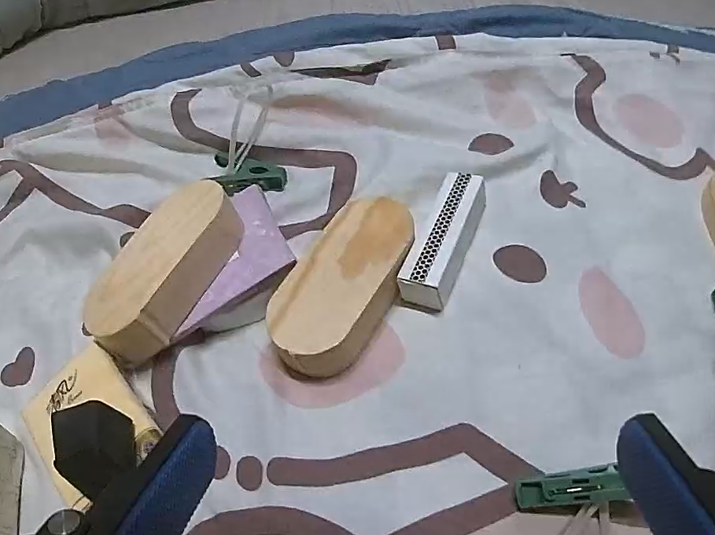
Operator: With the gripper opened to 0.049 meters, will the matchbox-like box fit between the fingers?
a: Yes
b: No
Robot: a
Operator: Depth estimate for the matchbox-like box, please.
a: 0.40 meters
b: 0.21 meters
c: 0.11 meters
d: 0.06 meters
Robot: b
